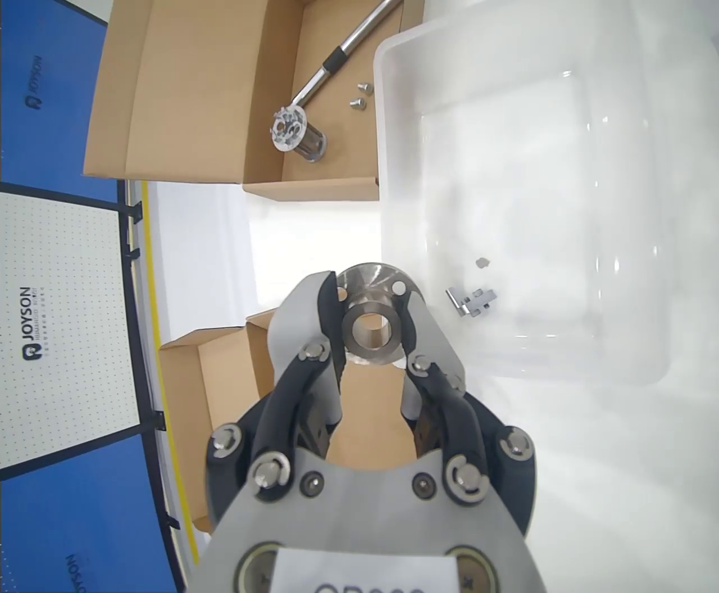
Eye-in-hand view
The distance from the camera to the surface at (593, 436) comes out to 245 millimeters.
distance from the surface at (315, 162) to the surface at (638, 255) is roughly 369 millimeters
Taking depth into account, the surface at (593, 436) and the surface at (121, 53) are 806 millimeters apart.
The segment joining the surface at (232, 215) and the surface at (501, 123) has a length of 424 millimeters.
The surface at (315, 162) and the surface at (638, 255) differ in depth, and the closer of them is the surface at (638, 255).
